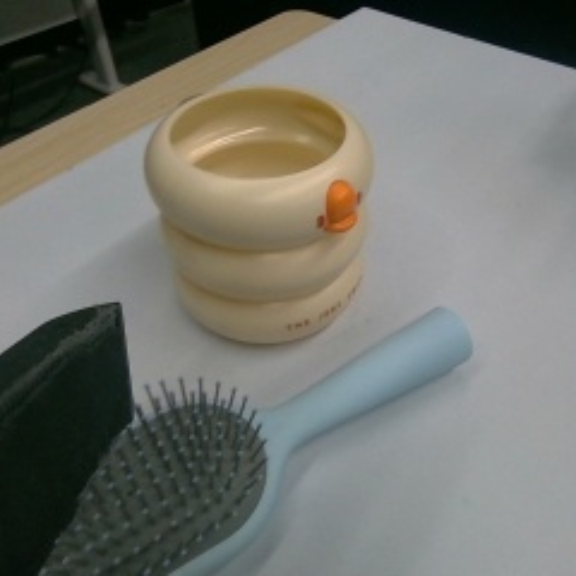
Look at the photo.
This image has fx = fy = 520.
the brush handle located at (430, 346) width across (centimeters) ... 2.3
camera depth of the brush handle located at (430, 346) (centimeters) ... 24.9
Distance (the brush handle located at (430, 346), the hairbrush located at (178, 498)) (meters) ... 0.128
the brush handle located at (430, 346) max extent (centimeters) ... 10.6
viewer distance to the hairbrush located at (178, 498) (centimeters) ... 19.3
